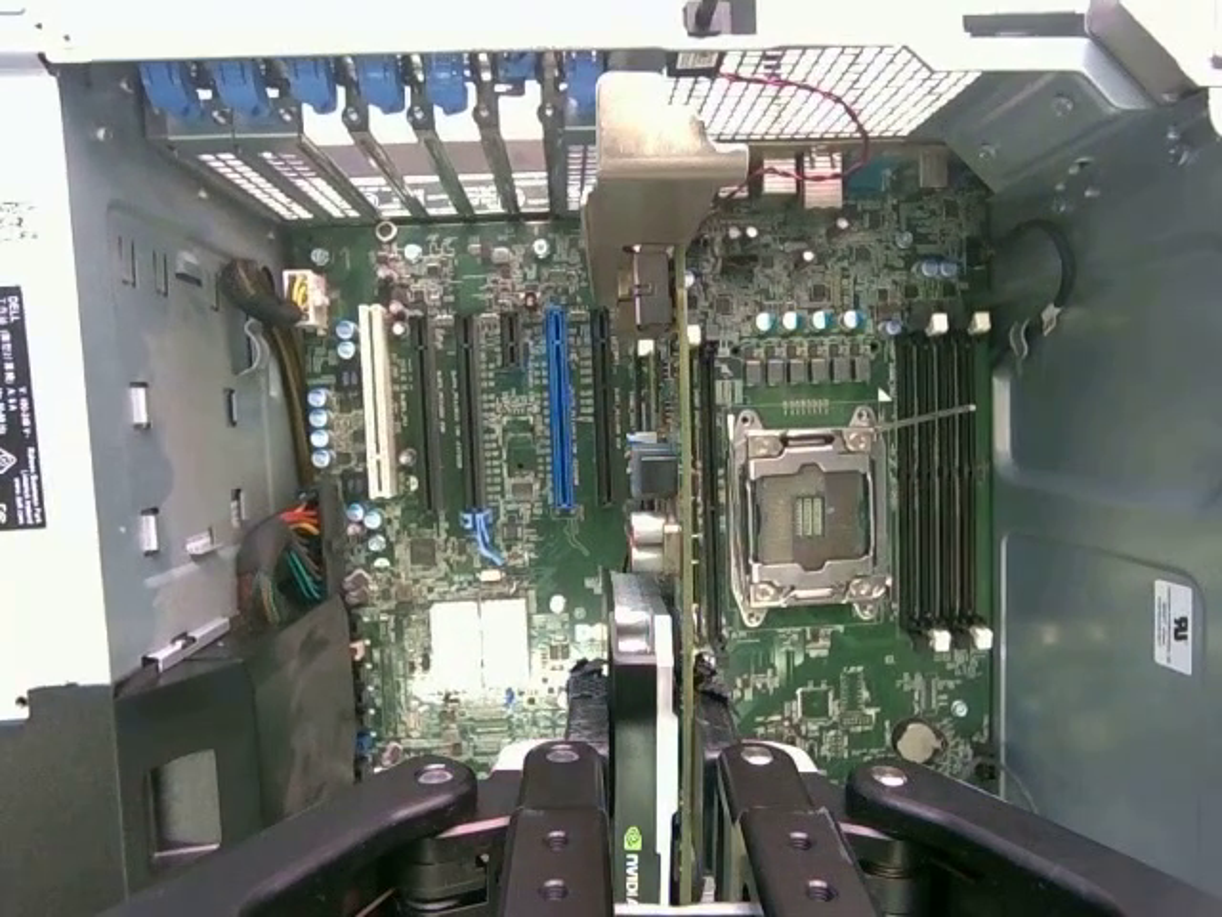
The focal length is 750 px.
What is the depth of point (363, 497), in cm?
34.4
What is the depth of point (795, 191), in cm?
32.2
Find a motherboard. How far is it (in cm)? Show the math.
Location: (482, 400)
Endpoints: (341, 488), (986, 469)
Apparent size = sqrt((986 - 341)^2 + (488 - 469)^2) = 645 px
Physical size: about 30.4 cm
Depth = focal length * physical size / apparent size = 750 * 30.4 / 645 = 35.3 cm
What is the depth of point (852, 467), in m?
0.354
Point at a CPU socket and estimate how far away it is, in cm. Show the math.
Location: (808, 488)
Endpoints: (804, 429), (811, 605)
Apparent size = sqrt((811 - 804)^2 + (605 - 429)^2) = 176 px
Physical size: about 8.4 cm
Depth = focal length * physical size / apparent size = 750 * 8.4 / 176 = 35.8 cm
